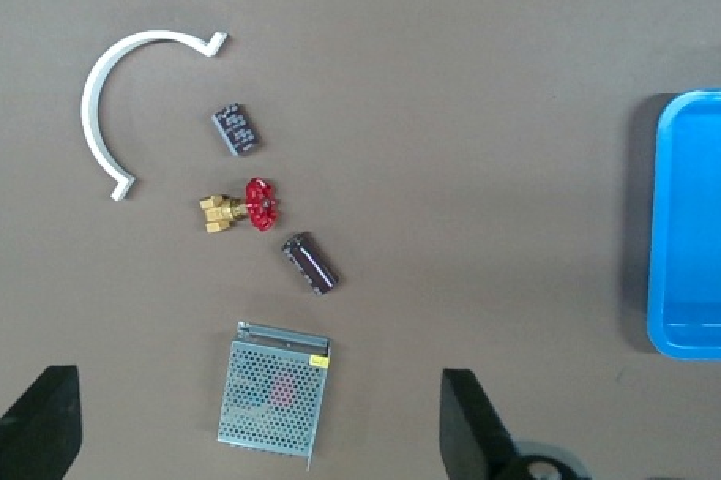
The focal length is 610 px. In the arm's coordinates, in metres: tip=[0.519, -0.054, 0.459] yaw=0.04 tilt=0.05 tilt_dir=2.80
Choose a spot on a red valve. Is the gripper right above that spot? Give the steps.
Red valve: pixel (259, 202)
Going straight down, the gripper lands at: (310, 199)
Offset right in the picture ~ -0.047 m
Offset up in the picture ~ 0.003 m
Picture right, in the arm's axes = (cos(yaw), sin(yaw)) = (cos(0.04), sin(0.04)) = (0.999, 0.040)
Picture up, in the arm's axes = (-sin(yaw), cos(yaw)) = (-0.040, 0.999)
Move = offset right * picture right + offset up * picture up = -0.047 * (0.999, 0.040) + 0.003 * (-0.040, 0.999) = (-0.047, 0.001) m
New position = tip + move = (0.519, -0.054) + (-0.047, 0.001) = (0.472, -0.053) m
Length of the move = sqrt((-0.047)**2 + 0.001**2) = 0.047 m
Lined up (within 0.02 m)? 0.047 >= 0.02, so no
